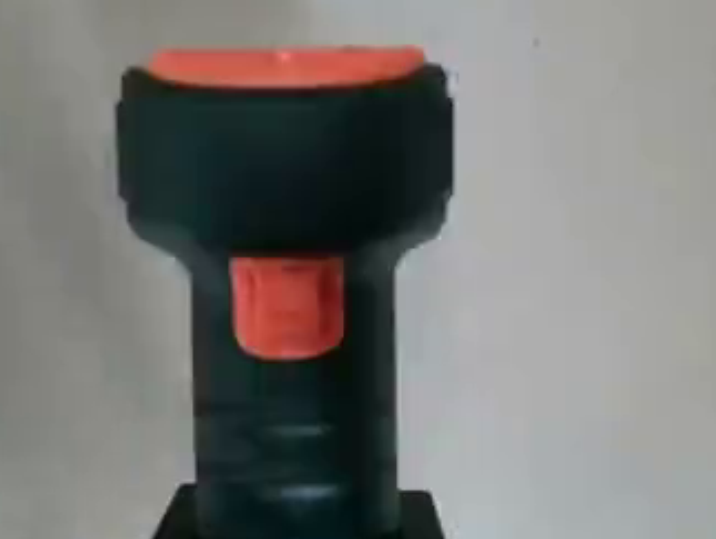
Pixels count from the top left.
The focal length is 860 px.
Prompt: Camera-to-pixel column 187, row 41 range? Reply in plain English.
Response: The depth is 31.8 centimeters.

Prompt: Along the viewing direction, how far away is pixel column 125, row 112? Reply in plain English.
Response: Around 11.5 centimeters.

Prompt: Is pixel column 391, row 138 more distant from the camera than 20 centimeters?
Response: no

